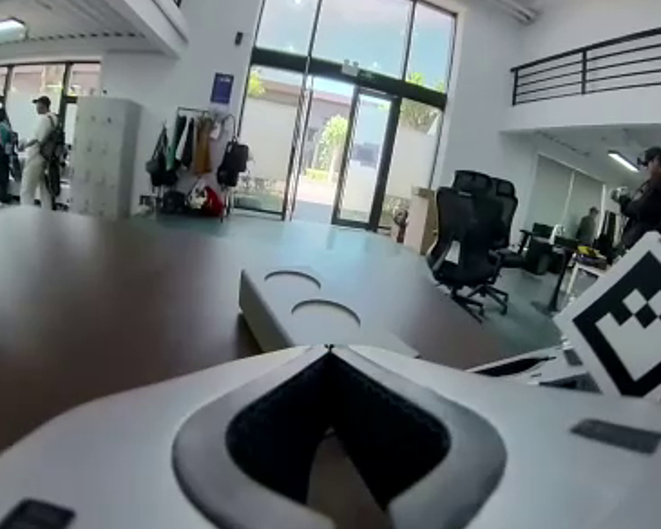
### Where along the depth axis is the box at 306,305, counting from the camera?
approximately 0.36 metres

### How far away does pixel 468,35 sit from the point where this was shot?
approximately 3.69 metres

